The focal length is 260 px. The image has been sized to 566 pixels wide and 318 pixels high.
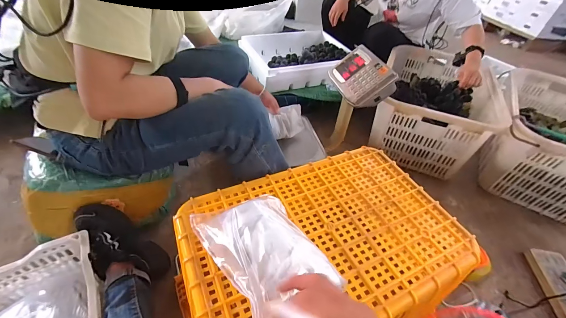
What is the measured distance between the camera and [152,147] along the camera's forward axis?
53.6 centimetres

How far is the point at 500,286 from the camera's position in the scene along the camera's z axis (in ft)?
2.36

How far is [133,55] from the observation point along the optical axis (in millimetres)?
447

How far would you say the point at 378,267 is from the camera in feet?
1.46

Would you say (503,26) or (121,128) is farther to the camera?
(503,26)

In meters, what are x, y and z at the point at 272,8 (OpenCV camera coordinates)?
(-0.054, -0.811, 1.399)

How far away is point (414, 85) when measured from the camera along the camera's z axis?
1.20 metres

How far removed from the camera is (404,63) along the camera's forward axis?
1180mm

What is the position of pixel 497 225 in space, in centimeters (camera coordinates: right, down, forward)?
(69.4, 21.5, 84.0)

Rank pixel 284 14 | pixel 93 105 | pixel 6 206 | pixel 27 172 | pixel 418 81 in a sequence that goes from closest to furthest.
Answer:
pixel 93 105 < pixel 27 172 < pixel 6 206 < pixel 418 81 < pixel 284 14

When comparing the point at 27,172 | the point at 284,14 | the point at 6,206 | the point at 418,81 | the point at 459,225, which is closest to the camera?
the point at 459,225

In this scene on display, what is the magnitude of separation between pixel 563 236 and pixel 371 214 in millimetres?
843

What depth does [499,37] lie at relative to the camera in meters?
1.97

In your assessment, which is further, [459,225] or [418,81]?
[418,81]

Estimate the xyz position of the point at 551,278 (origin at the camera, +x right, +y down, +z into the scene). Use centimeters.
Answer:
(74.9, 33.2, 72.2)

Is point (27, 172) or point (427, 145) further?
point (427, 145)

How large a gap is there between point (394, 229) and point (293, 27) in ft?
4.68

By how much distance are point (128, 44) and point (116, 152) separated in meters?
0.24

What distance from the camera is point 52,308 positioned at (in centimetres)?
50.5

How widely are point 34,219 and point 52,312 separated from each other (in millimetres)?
235

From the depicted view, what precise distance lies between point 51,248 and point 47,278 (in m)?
0.09

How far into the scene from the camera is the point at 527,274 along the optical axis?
0.73 metres

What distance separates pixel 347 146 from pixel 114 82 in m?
0.88
